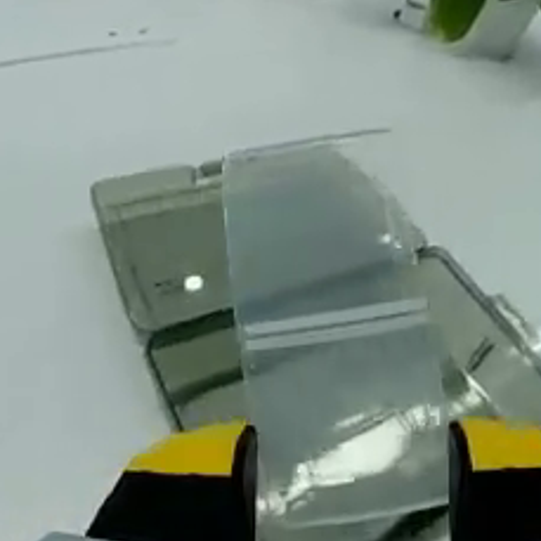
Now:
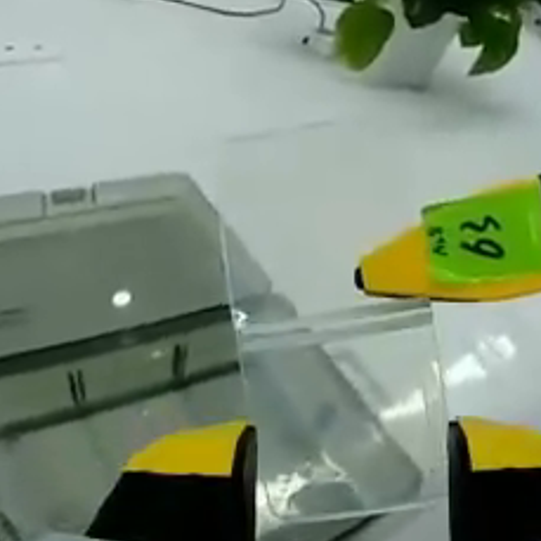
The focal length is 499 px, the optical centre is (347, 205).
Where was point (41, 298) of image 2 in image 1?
[209, 264]
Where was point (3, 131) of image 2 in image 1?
[126, 111]
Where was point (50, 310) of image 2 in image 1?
[221, 275]
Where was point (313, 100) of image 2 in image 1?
[415, 72]
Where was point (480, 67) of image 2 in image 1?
out of view
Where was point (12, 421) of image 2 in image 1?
[186, 384]
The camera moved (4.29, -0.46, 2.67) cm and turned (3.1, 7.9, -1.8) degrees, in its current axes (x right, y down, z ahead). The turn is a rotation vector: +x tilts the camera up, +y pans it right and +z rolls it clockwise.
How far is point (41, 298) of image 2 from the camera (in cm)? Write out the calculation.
Same point in image 1: (209, 264)
Lens distortion: too large to triangulate
Estimated depth ≈ 20.3 cm
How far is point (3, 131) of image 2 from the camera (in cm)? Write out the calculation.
Same point in image 1: (126, 111)
Lens distortion: too large to triangulate
Estimated depth ≈ 32.2 cm
